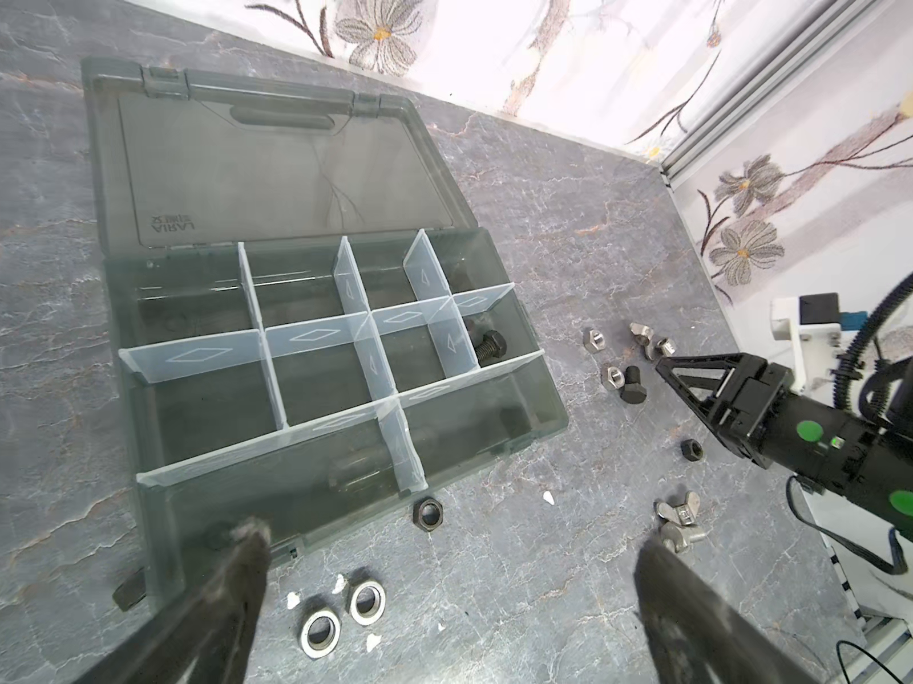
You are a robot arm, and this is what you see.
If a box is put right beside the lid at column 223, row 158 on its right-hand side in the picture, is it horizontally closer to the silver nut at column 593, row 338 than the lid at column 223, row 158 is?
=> yes
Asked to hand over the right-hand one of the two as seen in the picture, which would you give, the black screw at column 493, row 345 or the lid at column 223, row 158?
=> the black screw
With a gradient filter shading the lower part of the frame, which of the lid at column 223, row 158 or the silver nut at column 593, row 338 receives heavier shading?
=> the silver nut
